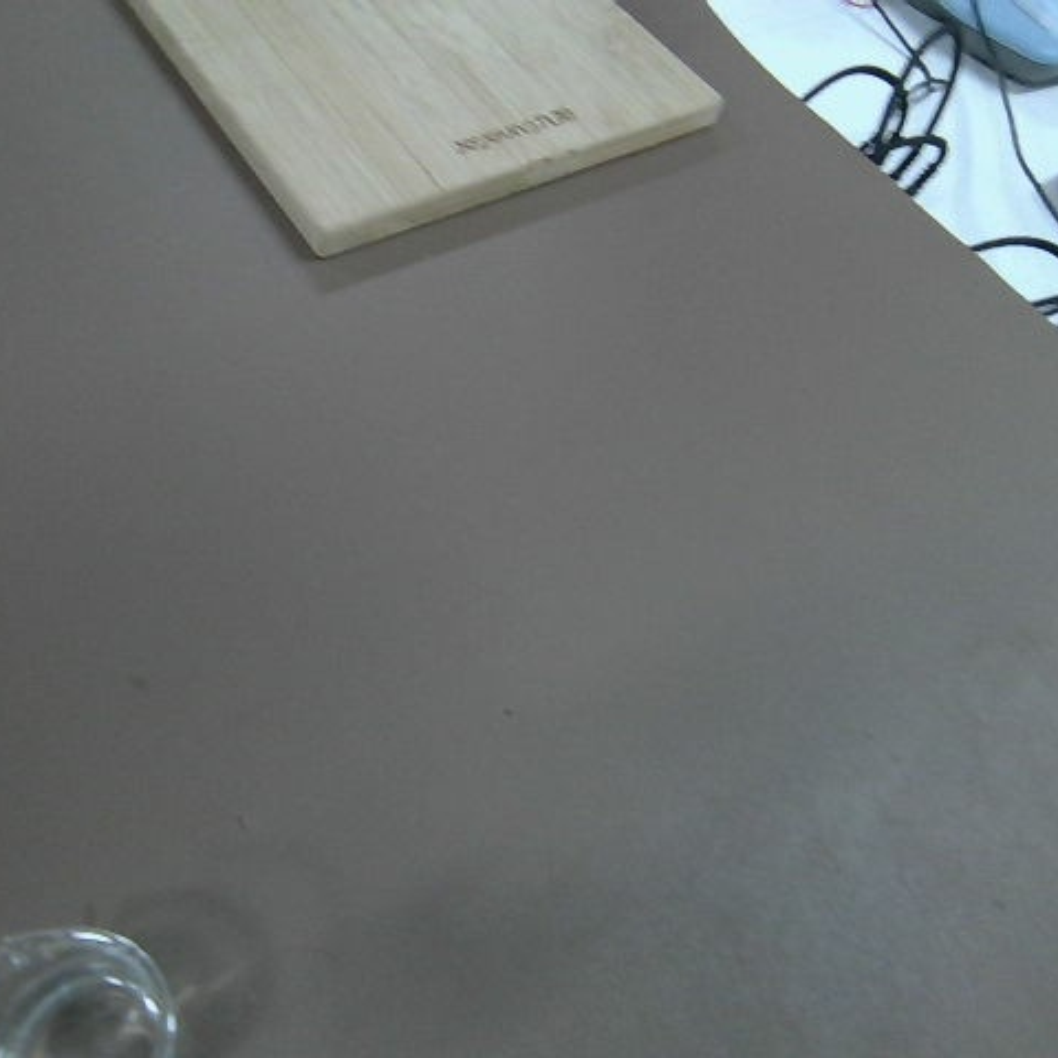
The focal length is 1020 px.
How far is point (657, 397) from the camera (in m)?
0.439
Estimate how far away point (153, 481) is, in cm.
38.6
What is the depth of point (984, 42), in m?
0.779
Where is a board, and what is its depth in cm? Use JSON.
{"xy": [384, 115], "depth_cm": 49.3}
